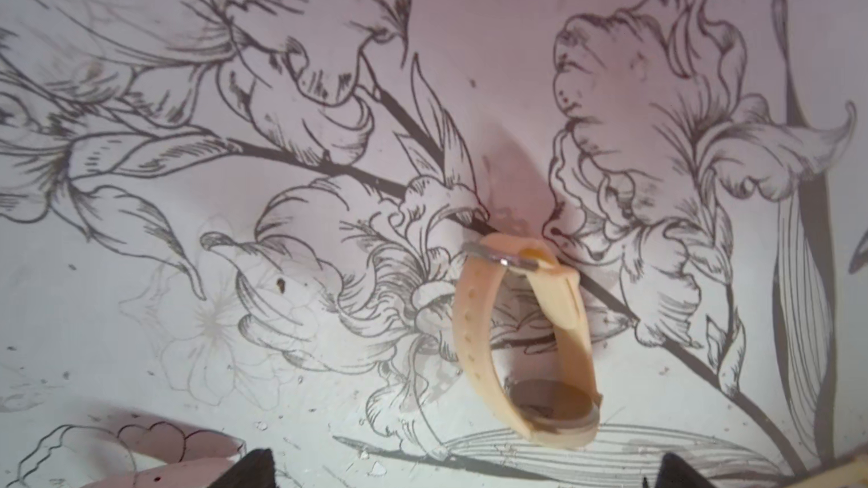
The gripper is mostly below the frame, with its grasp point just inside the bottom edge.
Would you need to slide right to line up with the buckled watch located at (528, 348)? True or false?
True
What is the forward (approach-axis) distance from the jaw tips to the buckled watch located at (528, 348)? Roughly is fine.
5 cm
